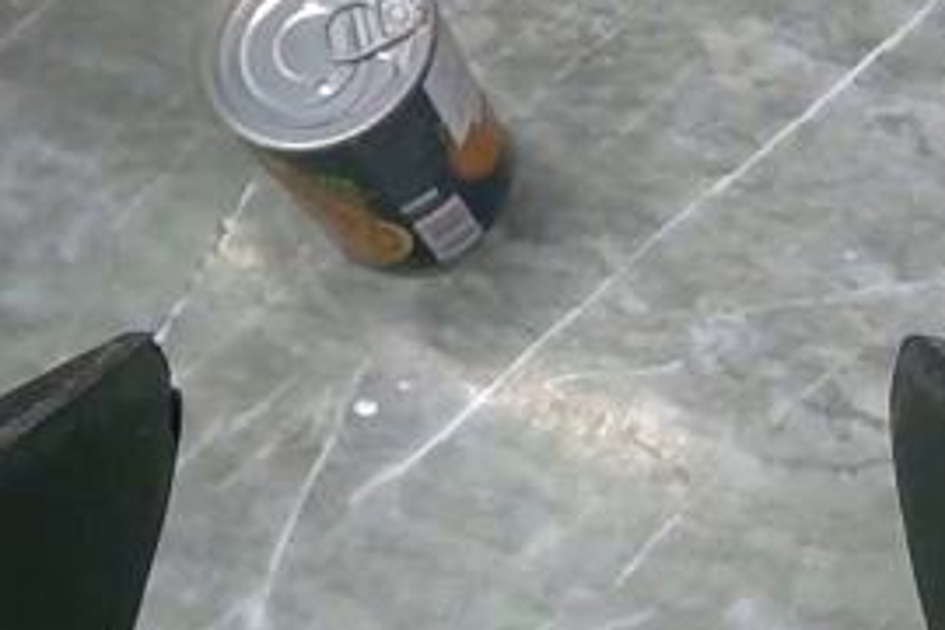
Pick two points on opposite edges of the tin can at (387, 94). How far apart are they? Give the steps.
Physical span ≈ 6.6 cm
Edge pixels: (262, 160), (461, 56)
Apparent span = sqrt((461 - 262)^2 + (160 - 56)^2) = 225 px
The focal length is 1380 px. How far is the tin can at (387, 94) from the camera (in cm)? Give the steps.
Distance from the camera = focal length * physical span / apparent span = 1380 * 6.6 / 225 = 40.5 cm
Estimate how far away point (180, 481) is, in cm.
47.5
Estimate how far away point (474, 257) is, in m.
0.49
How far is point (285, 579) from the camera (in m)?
0.46
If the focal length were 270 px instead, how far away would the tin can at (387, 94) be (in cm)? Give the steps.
Distance from the camera = focal length * physical span / apparent span = 270 * 6.6 / 225 = 7.9 cm
